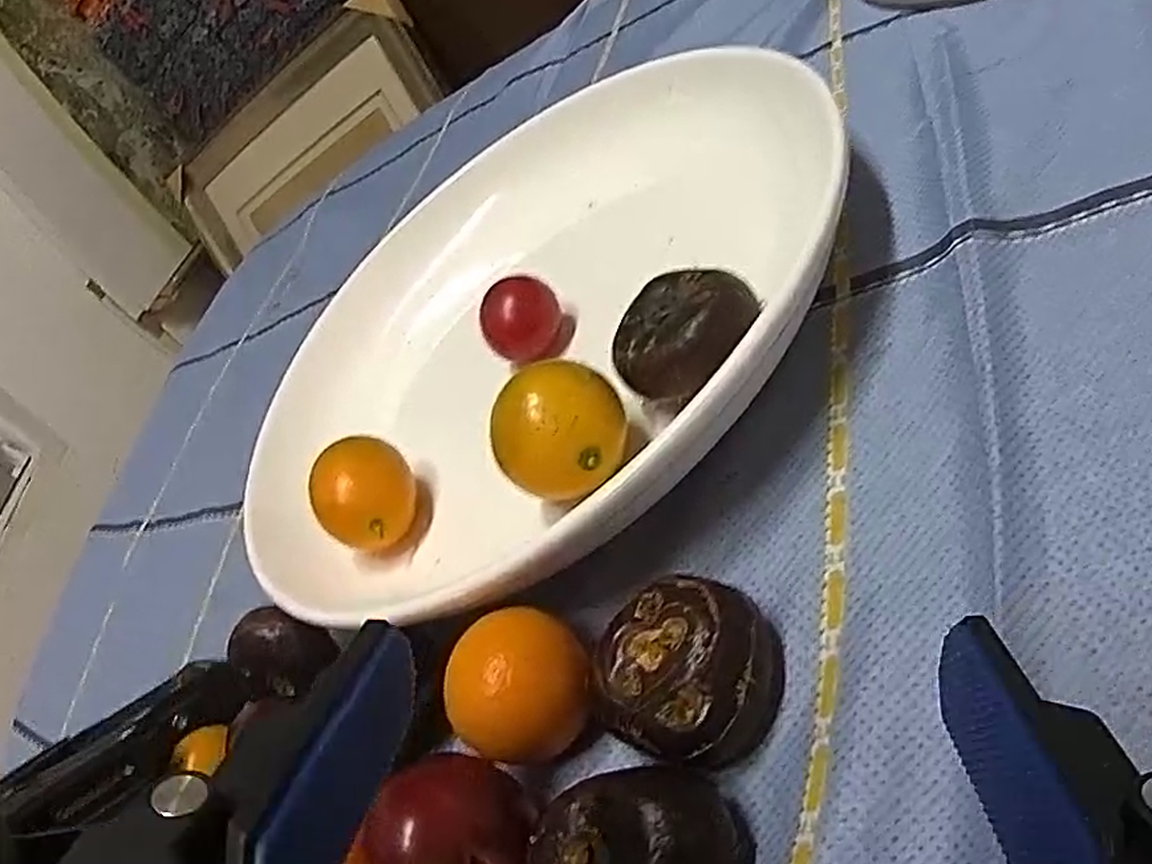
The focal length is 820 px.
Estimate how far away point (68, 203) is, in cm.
119.4
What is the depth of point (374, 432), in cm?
32.2
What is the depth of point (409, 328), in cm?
35.6
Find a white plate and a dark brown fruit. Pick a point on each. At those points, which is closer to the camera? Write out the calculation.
White plate: pixel (714, 154), depth ≈ 30.1 cm
Dark brown fruit: pixel (685, 321), depth ≈ 20.4 cm
Comparison: 20.4 < 30.1
Closer to the camera: dark brown fruit
